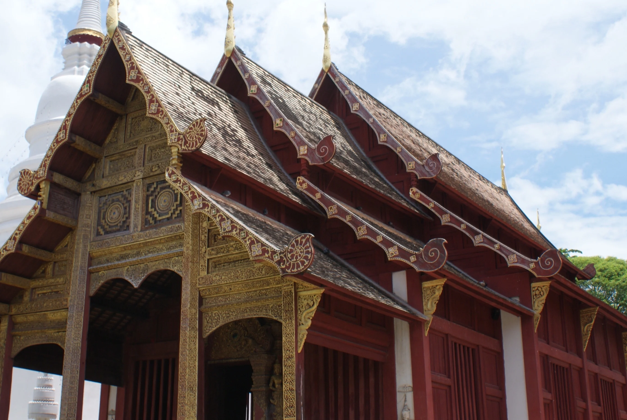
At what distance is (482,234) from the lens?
38.9ft

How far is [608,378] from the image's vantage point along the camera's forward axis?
1548 cm

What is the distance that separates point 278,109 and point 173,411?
16.4 feet

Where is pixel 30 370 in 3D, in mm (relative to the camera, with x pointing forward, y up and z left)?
(15834, -3303, 5834)

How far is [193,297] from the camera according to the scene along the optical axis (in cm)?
940

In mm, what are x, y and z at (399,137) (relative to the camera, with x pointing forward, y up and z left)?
(14196, 1317, -1571)

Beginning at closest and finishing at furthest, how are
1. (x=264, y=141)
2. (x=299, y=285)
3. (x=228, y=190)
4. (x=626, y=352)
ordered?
(x=299, y=285) < (x=228, y=190) < (x=264, y=141) < (x=626, y=352)

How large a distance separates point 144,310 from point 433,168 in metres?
5.27

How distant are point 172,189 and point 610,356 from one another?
1037cm

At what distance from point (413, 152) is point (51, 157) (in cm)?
635

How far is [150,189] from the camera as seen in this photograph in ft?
34.4

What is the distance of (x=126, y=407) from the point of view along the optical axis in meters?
12.6

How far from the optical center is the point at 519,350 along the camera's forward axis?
39.6 ft

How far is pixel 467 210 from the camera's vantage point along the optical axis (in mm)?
13694

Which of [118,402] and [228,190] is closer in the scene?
[228,190]

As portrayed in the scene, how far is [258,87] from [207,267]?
382 cm

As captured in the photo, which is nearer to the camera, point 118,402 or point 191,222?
point 191,222

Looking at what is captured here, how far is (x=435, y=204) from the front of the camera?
1241 cm

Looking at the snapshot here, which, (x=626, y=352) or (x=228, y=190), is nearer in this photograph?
(x=228, y=190)

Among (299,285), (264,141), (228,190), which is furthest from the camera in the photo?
(264,141)

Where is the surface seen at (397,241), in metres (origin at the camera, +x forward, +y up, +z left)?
(10.79, -0.44, -1.17)

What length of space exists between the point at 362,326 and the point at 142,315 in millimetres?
4486

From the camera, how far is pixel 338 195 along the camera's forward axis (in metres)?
11.7
